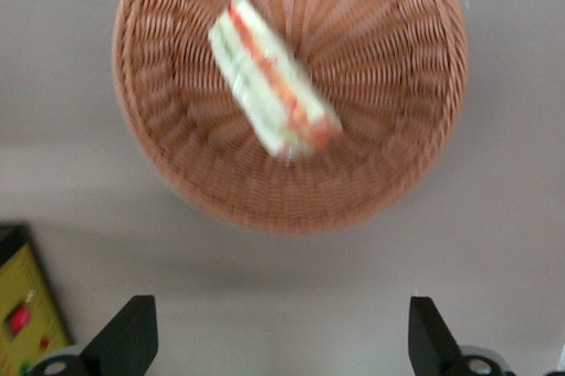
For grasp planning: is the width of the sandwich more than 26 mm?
yes
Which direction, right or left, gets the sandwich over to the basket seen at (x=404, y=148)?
right
